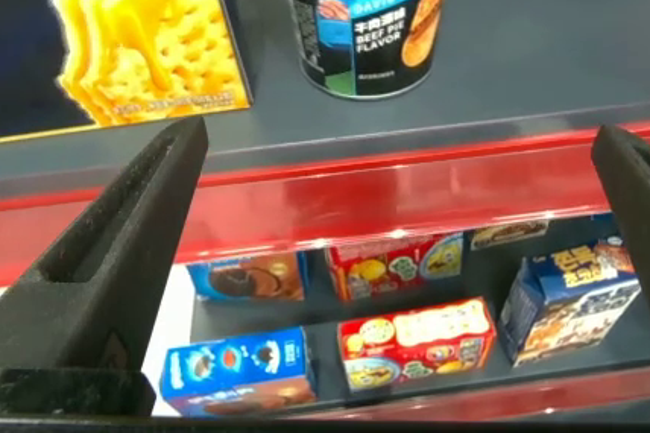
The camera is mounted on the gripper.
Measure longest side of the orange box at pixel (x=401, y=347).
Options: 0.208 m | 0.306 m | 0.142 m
0.142 m
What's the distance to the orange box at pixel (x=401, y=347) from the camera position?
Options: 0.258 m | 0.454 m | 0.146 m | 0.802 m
0.454 m
